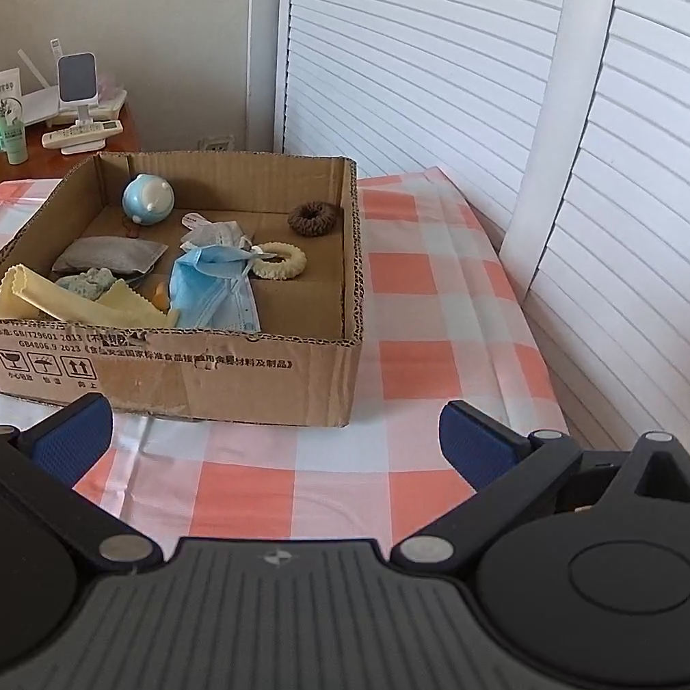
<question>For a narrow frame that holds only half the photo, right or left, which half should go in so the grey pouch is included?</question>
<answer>left</answer>
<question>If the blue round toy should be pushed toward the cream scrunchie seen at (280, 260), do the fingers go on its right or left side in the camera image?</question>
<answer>left</answer>
